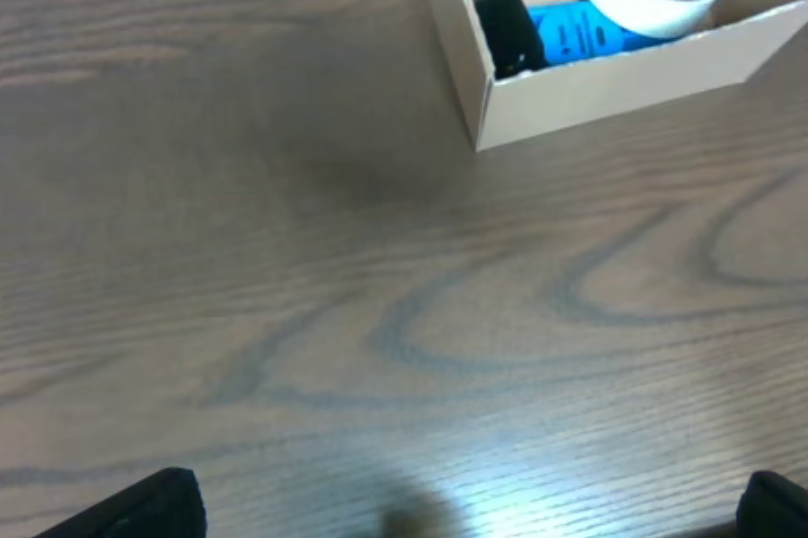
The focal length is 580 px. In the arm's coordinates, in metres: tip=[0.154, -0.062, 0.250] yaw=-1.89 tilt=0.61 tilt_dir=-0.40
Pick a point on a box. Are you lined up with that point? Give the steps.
Box: at (522, 106)
Where the gripper would land if it went straight down: (438, 415)
Error right in the image: about 0.041 m
Error up in the image: about 0.166 m
Image right, in the arm's axes = (cos(yaw), sin(yaw)) = (cos(-1.89), sin(-1.89)) = (-0.314, -0.949)
Image up, in the arm's axes = (-sin(yaw), cos(yaw)) = (0.949, -0.314)
Move = error right * image right + error up * image up = 0.041 * (-0.314, -0.949) + 0.166 * (0.949, -0.314) = (0.145, -0.091) m
Target = tip + move = (0.154, -0.062) + (0.145, -0.091) = (0.299, -0.153) m
Distance to move = sqrt(0.145^2 + (-0.091)^2) = 0.171 m
Lined up (within 0.02 m)? 0.171 >= 0.02, so no
